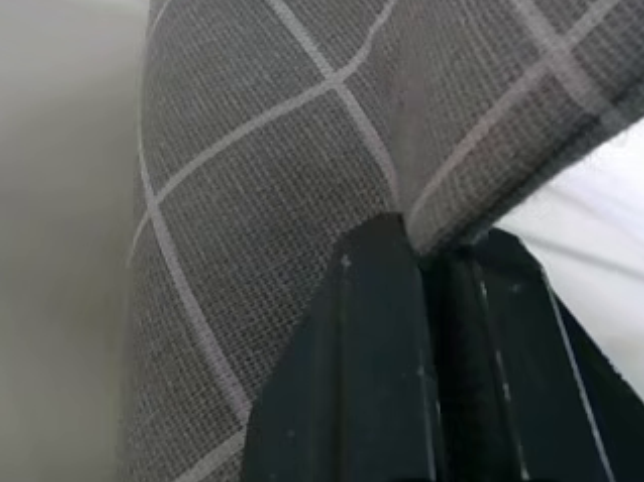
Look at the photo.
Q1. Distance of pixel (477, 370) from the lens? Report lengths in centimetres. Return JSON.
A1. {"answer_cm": 6.5}

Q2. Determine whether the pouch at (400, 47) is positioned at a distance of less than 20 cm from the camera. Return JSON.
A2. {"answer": true}

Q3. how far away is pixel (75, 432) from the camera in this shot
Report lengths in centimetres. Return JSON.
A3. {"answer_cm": 10.8}

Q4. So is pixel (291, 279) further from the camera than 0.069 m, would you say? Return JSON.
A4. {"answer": true}

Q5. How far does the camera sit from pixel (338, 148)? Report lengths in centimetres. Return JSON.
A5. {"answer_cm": 10.7}

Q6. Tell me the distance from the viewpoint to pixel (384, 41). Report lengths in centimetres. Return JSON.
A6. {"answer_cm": 10.6}

